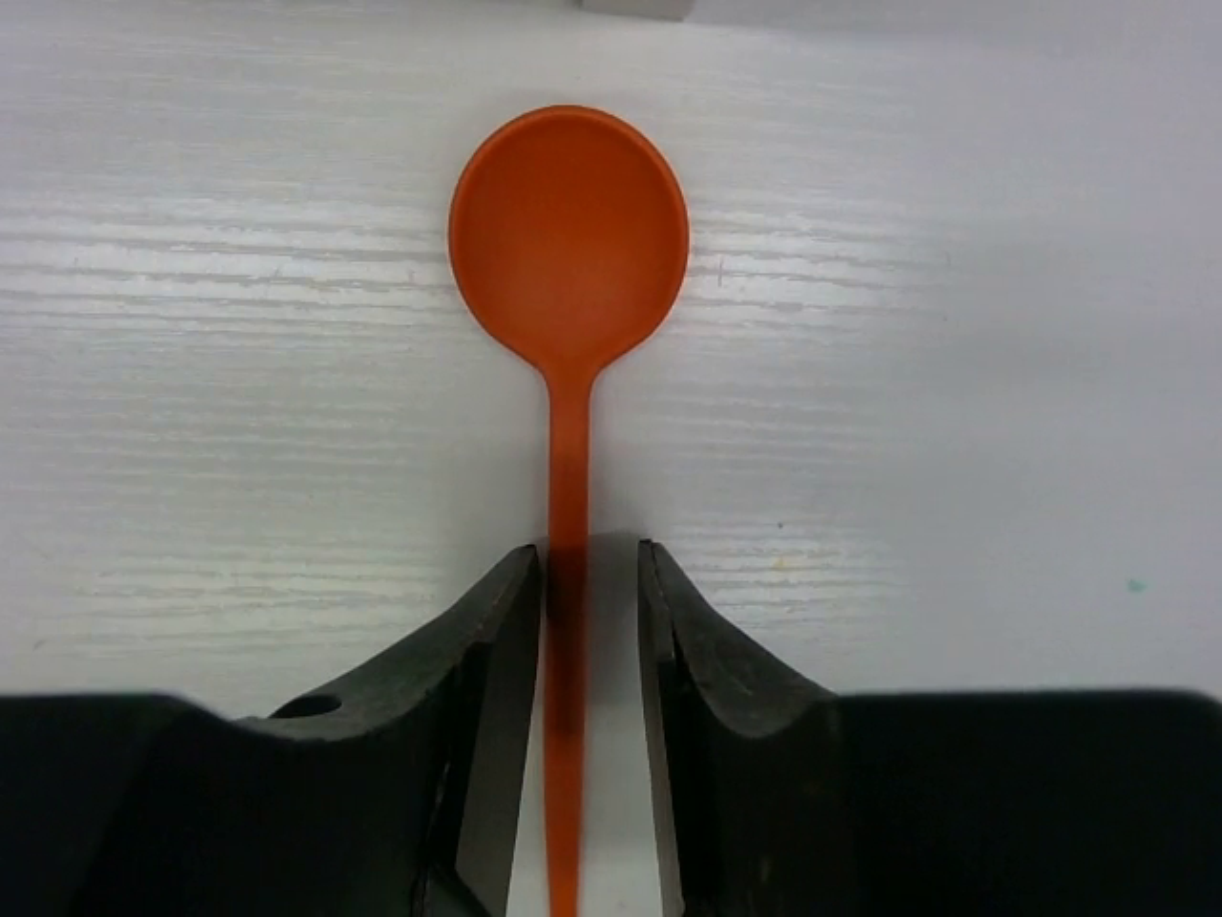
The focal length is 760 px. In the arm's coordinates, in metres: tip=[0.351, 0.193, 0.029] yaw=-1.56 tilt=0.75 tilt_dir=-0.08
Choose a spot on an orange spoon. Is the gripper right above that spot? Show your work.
Orange spoon: at (566, 211)
Going straight down, the gripper lands at: (588, 561)
Offset right in the picture ≈ -0.002 m
Offset up in the picture ≈ 0.065 m
Picture right, in the arm's axes = (cos(yaw), sin(yaw)) = (cos(-1.56), sin(-1.56)) = (0.011, -1.000)
Picture up, in the arm's axes = (-sin(yaw), cos(yaw)) = (1.000, 0.011)
Move = offset right * picture right + offset up * picture up = -0.002 * (0.011, -1.000) + 0.065 * (1.000, 0.011) = (0.065, 0.003) m
New position = tip + move = (0.351, 0.193) + (0.065, 0.003) = (0.416, 0.196) m
Distance to move = sqrt(0.065^2 + 0.003^2) = 0.065 m
Lined up (within 0.02 m)? 0.065 >= 0.02, so no
